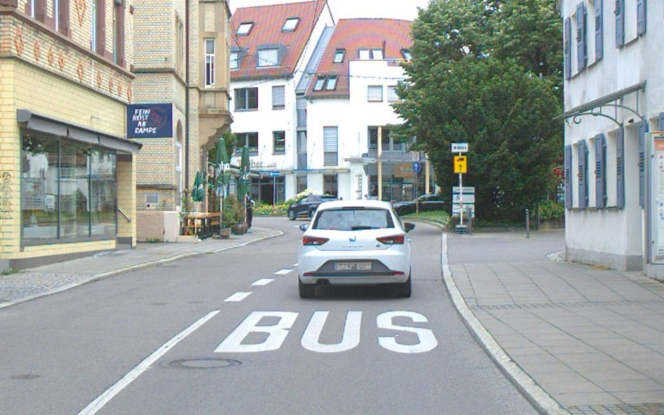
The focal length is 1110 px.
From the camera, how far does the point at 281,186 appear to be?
74092mm

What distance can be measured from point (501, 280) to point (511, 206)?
26.4m

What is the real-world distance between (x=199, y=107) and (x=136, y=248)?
12021 millimetres

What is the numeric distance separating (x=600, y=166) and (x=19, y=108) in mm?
11367

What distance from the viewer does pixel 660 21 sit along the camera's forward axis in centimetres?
1771

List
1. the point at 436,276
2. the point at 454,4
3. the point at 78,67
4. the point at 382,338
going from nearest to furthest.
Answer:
the point at 382,338 → the point at 436,276 → the point at 78,67 → the point at 454,4

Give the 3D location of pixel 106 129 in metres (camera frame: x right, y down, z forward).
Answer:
(-5.80, -1.91, 28.44)

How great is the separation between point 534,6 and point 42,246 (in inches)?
1393

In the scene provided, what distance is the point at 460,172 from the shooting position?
1609 inches

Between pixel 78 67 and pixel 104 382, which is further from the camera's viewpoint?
pixel 78 67

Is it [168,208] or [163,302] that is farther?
[168,208]

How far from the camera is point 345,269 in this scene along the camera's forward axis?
16189 millimetres

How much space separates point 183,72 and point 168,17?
3705 millimetres

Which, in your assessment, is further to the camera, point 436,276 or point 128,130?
point 128,130

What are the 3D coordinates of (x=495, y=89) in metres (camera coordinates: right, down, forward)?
(6.07, -4.16, 41.51)

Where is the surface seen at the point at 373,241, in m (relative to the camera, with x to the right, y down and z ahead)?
(0.59, 0.47, 16.18)

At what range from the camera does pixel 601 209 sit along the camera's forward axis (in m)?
21.8

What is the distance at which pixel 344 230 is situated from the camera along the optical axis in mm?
16285

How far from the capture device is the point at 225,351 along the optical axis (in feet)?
37.0

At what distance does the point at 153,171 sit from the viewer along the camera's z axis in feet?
124

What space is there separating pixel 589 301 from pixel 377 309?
2.87 metres

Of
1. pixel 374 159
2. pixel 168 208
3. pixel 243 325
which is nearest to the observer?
pixel 243 325

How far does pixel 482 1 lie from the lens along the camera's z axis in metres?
59.5
